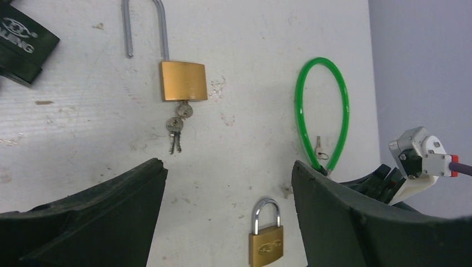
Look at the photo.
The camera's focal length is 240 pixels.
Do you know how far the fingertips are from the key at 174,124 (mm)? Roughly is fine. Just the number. 161
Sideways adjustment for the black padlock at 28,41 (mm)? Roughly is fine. left by 162
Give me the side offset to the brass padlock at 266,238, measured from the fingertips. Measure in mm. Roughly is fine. right by 54
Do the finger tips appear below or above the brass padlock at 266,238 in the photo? above
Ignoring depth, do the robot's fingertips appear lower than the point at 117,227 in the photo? no
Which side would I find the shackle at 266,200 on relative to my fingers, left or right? right
